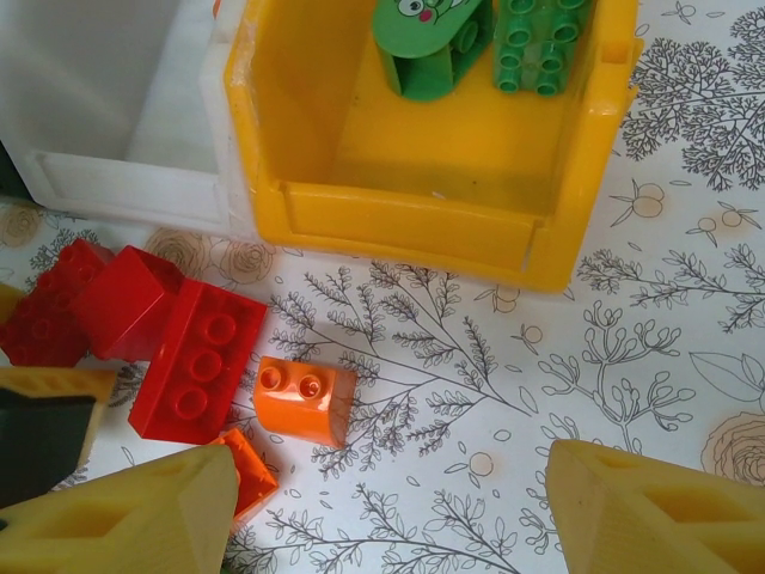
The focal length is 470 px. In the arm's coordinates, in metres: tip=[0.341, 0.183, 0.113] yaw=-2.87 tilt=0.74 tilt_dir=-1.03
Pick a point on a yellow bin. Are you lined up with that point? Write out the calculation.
Yellow bin: pixel (408, 221)
Spot straight below the gripper: (446, 439)
Offset right in the image ≈ -0.005 m
Offset up in the image ≈ 0.076 m
Image right, in the arm's axes = (cos(yaw), sin(yaw)) = (cos(-2.87), sin(-2.87)) = (-0.963, -0.268)
Image up, in the arm's axes = (-sin(yaw), cos(yaw)) = (0.268, -0.963)
Move = offset right × image right + offset up × image up = -0.005 × (-0.963, -0.268) + 0.076 × (0.268, -0.963) = (0.025, -0.072) m
New position = tip + move = (0.341, 0.183) + (0.025, -0.072) = (0.366, 0.111) m
Distance to move = √(0.025² + (-0.072)²) = 0.076 m
Lined up (within 0.02 m)? 0.076 ≥ 0.02, so no
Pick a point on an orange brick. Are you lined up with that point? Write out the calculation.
Orange brick: pixel (304, 401)
Spot straight below the gripper: (446, 439)
Offset right in the image ≈ -0.048 m
Offset up in the image ≈ 0.015 m
Image right, in the arm's axes = (cos(yaw), sin(yaw)) = (cos(-2.87), sin(-2.87)) = (-0.963, -0.268)
Image up, in the arm's axes = (-sin(yaw), cos(yaw)) = (0.268, -0.963)
Move = offset right × image right + offset up × image up = -0.048 × (-0.963, -0.268) + 0.015 × (0.268, -0.963) = (0.050, -0.002) m
New position = tip + move = (0.341, 0.183) + (0.050, -0.002) = (0.391, 0.181) m
Distance to move = √(0.050² + (-0.002)²) = 0.050 m
Lined up (within 0.02 m)? 0.050 ≥ 0.02, so no
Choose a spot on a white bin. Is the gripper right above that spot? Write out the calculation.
White bin: pixel (106, 120)
Spot straight below the gripper: (446, 439)
Offset right in the image ≈ -0.163 m
Offset up in the image ≈ 0.156 m
Image right, in the arm's axes = (cos(yaw), sin(yaw)) = (cos(-2.87), sin(-2.87)) = (-0.963, -0.268)
Image up, in the arm's axes = (-sin(yaw), cos(yaw)) = (0.268, -0.963)
Move = offset right × image right + offset up × image up = -0.163 × (-0.963, -0.268) + 0.156 × (0.268, -0.963) = (0.199, -0.107) m
New position = tip + move = (0.341, 0.183) + (0.199, -0.107) = (0.540, 0.076) m
Distance to move = √(0.199² + (-0.107)²) = 0.226 m
Lined up (within 0.02 m)? 0.226 ≥ 0.02, so no
